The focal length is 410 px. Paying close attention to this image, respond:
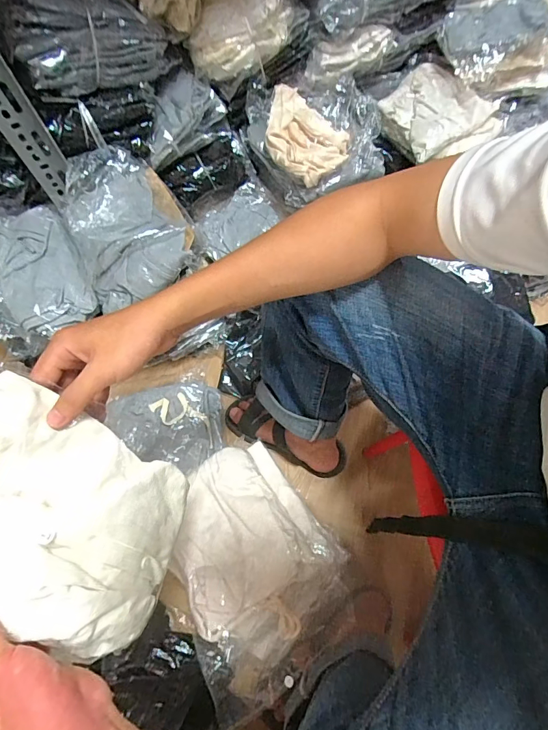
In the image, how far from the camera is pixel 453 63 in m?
0.85

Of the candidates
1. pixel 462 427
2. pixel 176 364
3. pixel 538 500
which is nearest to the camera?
pixel 538 500

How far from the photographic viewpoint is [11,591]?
0.33 m

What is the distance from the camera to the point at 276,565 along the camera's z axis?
0.62 meters

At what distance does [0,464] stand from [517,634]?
45.1 centimetres

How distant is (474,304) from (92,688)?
480 mm

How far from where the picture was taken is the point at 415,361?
17.23 inches

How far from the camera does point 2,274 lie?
2.402 ft

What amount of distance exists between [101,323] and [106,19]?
0.58 m

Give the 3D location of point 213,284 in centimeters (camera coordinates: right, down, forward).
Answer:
(-5.6, -7.5, 37.6)

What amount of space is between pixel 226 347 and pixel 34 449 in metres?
0.57

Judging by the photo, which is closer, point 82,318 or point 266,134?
point 82,318

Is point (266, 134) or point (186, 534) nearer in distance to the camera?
point (186, 534)

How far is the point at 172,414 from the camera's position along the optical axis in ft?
2.66

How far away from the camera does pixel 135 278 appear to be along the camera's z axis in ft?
2.23

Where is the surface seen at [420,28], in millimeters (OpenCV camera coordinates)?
(327, -748, 870)

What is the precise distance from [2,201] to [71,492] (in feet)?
2.20

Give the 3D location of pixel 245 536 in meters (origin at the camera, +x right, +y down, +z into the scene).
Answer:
(-0.044, 0.268, 0.650)

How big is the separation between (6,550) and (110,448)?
0.351 ft

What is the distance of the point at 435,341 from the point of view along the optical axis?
43.2 centimetres

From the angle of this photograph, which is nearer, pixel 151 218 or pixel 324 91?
pixel 151 218

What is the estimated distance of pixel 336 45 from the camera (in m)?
0.80

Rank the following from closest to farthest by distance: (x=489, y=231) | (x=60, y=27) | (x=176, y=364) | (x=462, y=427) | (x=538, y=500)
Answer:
(x=489, y=231)
(x=538, y=500)
(x=462, y=427)
(x=60, y=27)
(x=176, y=364)
